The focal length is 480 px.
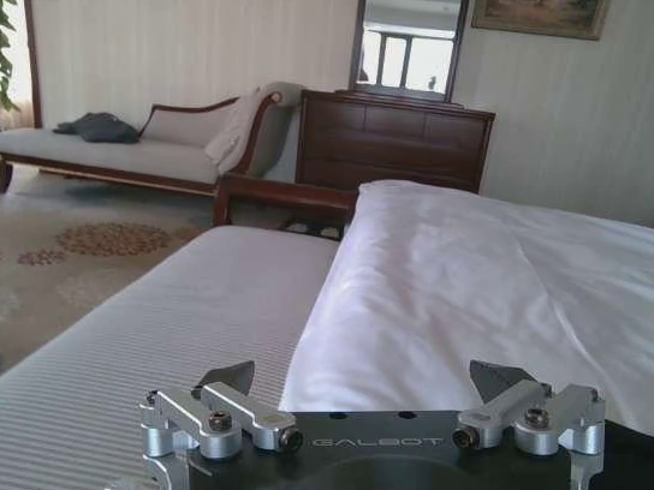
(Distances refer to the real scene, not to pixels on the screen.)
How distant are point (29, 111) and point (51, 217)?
102.24 inches

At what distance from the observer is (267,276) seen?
1.141m

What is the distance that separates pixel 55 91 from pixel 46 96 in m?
0.090

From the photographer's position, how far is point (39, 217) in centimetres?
269.8

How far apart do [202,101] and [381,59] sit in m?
1.303

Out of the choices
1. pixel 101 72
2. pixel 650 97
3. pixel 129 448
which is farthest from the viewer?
pixel 101 72

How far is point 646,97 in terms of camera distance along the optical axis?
9.933 feet

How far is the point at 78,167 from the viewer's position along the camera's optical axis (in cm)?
294.7

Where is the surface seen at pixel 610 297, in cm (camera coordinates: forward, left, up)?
(77.6, -47.5, -8.8)

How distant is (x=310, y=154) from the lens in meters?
2.990

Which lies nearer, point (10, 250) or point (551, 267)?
point (551, 267)

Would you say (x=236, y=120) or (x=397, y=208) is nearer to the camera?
(x=397, y=208)

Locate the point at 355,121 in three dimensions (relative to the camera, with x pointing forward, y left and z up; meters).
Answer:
(2.899, -0.173, 0.746)

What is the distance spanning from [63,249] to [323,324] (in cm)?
205.9

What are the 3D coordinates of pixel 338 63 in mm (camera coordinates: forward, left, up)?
(3252, -80, 1235)

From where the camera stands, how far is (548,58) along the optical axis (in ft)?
10.028

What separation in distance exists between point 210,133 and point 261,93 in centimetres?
79.8

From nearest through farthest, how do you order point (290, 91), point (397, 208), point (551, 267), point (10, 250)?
point (551, 267)
point (397, 208)
point (10, 250)
point (290, 91)

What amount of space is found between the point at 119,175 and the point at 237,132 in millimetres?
773

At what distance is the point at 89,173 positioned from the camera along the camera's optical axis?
9.726ft

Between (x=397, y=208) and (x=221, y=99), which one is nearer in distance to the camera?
(x=397, y=208)

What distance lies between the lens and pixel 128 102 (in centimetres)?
351.9

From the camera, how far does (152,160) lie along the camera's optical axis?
2882 millimetres
